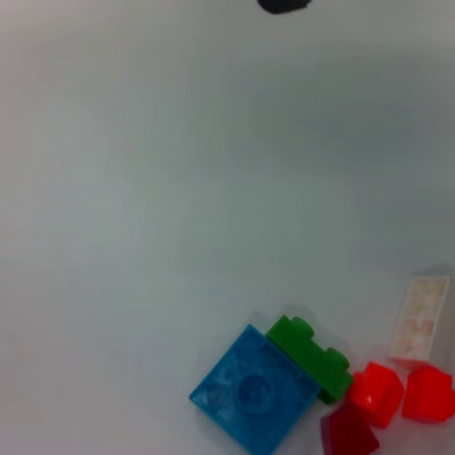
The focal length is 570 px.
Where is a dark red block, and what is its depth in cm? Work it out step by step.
Position in the image: (348, 437)
Edges: (320, 427), (370, 427)
Size in the image = 370 - 320 = 50 px
True size ≈ 1.6 cm
Distance = focal length * true size / size in the image = 570 * 1.6 / 50 = 18.2 cm
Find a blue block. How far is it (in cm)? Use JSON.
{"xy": [255, 401], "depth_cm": 18.9}
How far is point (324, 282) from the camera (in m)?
0.22
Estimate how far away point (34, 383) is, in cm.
19.6
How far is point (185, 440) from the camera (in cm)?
19.2
